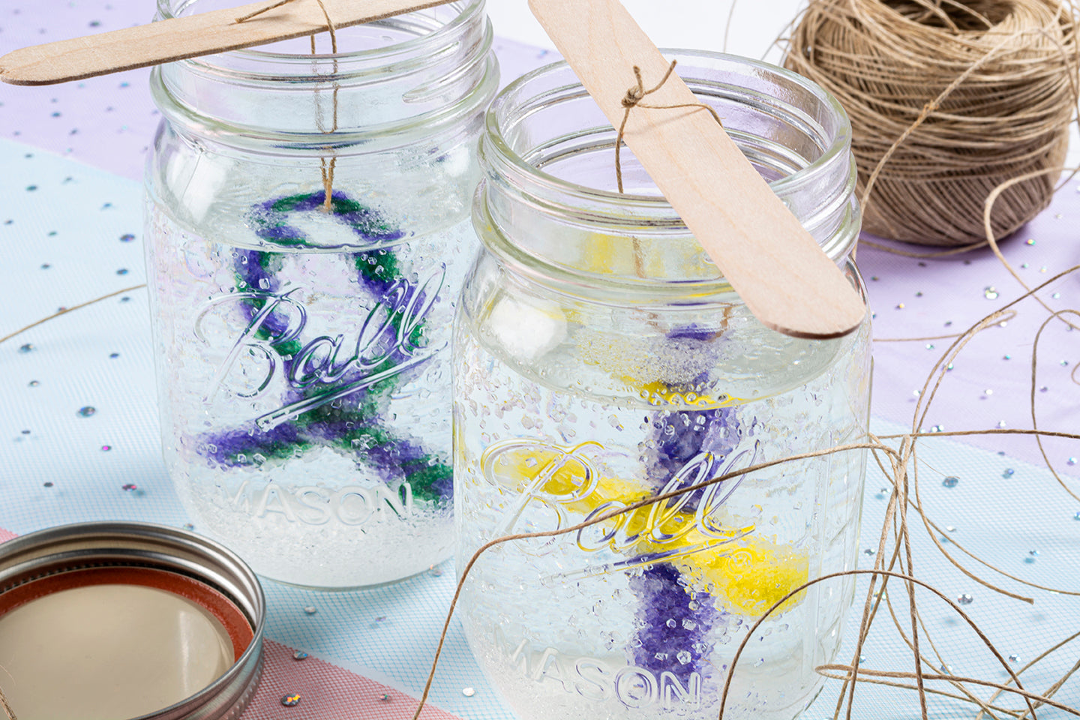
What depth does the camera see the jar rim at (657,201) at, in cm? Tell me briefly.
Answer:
From where the picture was taken, the jar rim at (657,201) is about 32.1 cm away.
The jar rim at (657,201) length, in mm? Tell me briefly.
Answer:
In real life, the jar rim at (657,201) is about 68 mm long.
